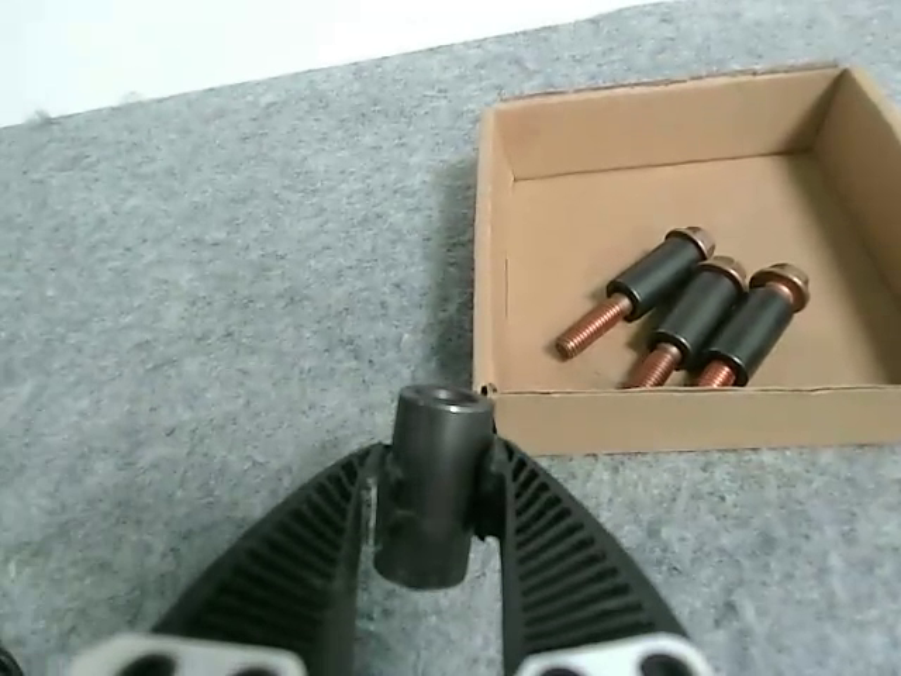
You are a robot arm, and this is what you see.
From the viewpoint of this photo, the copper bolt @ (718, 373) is two hundred five millimetres away.
